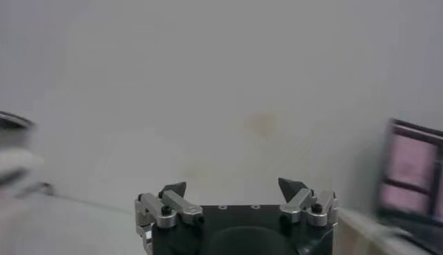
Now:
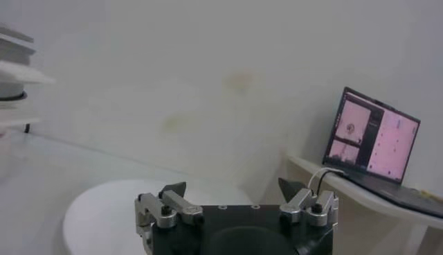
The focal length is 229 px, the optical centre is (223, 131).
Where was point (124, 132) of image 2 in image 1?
[141, 187]
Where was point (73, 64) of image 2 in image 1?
[90, 121]
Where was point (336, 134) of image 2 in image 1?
[387, 177]
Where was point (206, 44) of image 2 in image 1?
[222, 87]
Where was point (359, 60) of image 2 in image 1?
[406, 84]
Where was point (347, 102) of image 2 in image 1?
[398, 137]
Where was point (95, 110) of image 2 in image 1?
[112, 166]
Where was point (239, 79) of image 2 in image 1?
[261, 120]
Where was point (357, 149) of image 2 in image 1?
[420, 194]
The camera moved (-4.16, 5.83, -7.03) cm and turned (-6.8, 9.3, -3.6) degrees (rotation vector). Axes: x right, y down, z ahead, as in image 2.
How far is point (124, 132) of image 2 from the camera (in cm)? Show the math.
Same point in image 1: (141, 187)
Lens distortion: small
Corrected for the turn = (141, 187) rotated by (6.8, -9.3, 3.6) degrees = (96, 155)
Shift in x = 96 - 124 = -28 px
Pixels from centre = 96 - 223 = -127 px
Depth = (focal length * move right - pixels from centre * move ahead) / shift = (229 * (-4.16) - (-127) * (-7.03)) / (-28) = (-952.64 - 892.81) / (-28) = -1845.45 / (-28) = 65.9 cm
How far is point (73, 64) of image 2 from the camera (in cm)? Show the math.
Same point in image 1: (90, 121)
Lens distortion: small
Corrected for the turn = (90, 121) rotated by (6.8, -9.3, 3.6) degrees = (34, 80)
Shift in x = 34 - 73 = -39 px
Pixels from centre = 34 - 223 = -189 px
Depth = (focal length * move right - pixels from centre * move ahead) / shift = (229 * (-4.16) - (-189) * (-7.03)) / (-39) = (-952.64 - 1328.67) / (-39) = -2281.31 / (-39) = 58.5 cm
